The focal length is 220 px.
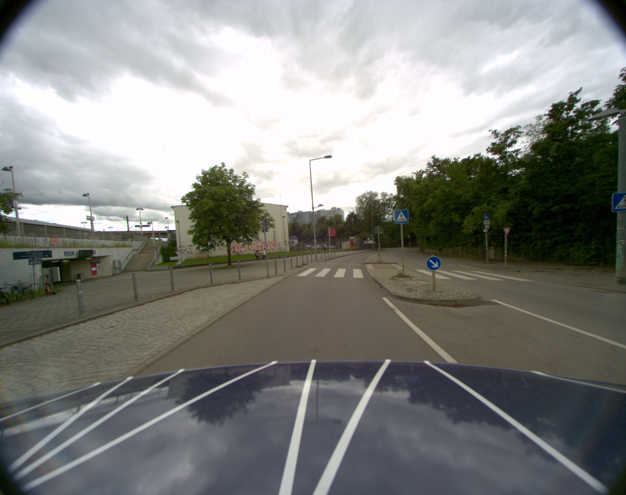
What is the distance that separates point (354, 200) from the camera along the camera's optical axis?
52727mm

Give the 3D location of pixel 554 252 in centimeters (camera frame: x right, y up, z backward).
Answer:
(1498, -18, -1369)

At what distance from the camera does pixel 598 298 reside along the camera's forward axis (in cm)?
674

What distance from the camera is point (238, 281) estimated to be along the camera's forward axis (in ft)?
36.7

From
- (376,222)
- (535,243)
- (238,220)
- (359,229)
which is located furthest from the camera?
(359,229)

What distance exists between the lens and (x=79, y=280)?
2495 centimetres

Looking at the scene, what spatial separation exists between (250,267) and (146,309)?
1604cm

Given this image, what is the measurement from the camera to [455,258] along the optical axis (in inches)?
872

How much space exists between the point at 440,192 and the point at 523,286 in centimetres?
1412

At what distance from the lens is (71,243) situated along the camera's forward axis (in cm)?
2292

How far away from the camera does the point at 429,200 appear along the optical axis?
25030 mm

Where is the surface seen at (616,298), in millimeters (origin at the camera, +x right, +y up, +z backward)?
(8949, -1443, -6503)

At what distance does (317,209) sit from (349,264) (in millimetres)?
6363

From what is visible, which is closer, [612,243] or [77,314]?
[77,314]

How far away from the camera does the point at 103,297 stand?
34.3 ft

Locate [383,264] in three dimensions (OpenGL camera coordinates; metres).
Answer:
(5.88, -1.19, -18.59)

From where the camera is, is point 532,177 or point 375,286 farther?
point 532,177

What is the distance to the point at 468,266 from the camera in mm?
16922

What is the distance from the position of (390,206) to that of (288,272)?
4217cm

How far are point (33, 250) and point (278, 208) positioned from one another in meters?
29.0

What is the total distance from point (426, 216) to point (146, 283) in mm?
28145

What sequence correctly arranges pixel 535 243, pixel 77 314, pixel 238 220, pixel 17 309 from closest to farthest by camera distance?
pixel 77 314, pixel 17 309, pixel 535 243, pixel 238 220

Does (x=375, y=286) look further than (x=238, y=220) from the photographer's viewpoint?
No
